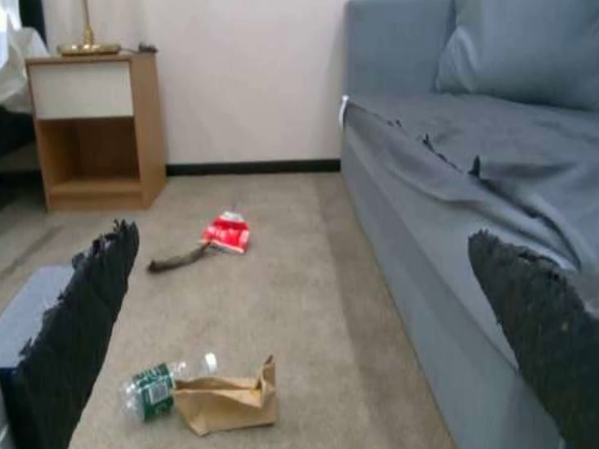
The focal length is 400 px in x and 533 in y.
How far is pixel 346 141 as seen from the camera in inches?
58.57

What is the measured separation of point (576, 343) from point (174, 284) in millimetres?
1045

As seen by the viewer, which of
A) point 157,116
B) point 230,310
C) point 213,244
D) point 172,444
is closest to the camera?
point 172,444

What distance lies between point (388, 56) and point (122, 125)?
1163mm

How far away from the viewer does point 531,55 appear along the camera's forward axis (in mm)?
1219

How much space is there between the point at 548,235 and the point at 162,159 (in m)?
1.576

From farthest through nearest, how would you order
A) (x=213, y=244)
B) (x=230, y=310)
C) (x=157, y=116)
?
1. (x=157, y=116)
2. (x=213, y=244)
3. (x=230, y=310)

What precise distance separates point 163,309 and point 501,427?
0.740 metres

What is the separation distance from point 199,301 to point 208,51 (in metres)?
1.075

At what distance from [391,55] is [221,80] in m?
0.738

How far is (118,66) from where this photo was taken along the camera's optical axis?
53.79 inches

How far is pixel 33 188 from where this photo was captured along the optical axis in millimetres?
1748

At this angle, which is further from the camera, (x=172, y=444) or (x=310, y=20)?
(x=310, y=20)

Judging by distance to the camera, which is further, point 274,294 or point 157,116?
point 157,116

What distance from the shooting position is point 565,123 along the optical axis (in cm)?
93.7

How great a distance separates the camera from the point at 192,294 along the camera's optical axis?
1.015m

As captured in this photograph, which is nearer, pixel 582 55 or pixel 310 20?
pixel 582 55

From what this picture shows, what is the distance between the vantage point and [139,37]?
1.725 m

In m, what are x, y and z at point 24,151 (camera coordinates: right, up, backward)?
(-1.322, 0.263, -1.787)

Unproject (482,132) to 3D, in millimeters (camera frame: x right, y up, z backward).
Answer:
(374, 141, -848)

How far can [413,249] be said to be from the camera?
780 millimetres

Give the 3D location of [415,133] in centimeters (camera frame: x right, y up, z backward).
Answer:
(24.5, 14.5, -87.1)

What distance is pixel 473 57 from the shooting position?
1412 mm
